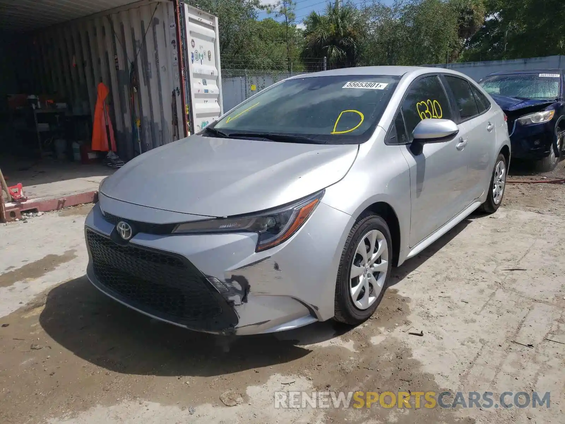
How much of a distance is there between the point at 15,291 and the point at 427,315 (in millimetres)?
3123

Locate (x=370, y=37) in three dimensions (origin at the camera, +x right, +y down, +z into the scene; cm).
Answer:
(465, -923, 2381)

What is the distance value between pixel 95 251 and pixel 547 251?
3.82 meters

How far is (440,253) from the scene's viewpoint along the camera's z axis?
416 centimetres

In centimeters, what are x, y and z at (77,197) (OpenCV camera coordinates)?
(-269, -19, 589)

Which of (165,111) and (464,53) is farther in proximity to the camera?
(464,53)

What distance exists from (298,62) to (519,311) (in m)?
26.4

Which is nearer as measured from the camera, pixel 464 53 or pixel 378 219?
pixel 378 219

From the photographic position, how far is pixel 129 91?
8148 millimetres

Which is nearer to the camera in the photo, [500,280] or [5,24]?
[500,280]

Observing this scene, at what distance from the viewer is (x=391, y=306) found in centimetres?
320

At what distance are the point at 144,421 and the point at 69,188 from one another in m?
5.00

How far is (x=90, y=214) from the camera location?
9.68ft

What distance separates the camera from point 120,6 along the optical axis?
293 inches

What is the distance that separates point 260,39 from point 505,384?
24339 mm

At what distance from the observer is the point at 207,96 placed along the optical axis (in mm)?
7738

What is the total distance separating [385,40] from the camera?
22828mm

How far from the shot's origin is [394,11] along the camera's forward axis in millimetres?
22078

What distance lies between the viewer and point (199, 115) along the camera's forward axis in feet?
24.5

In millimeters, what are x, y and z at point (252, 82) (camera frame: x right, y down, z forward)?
(-1124, -4888, 16938)

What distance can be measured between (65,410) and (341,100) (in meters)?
2.65

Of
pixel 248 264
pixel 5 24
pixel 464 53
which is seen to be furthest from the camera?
pixel 464 53

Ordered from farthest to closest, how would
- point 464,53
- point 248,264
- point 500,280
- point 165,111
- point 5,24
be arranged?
1. point 464,53
2. point 5,24
3. point 165,111
4. point 500,280
5. point 248,264
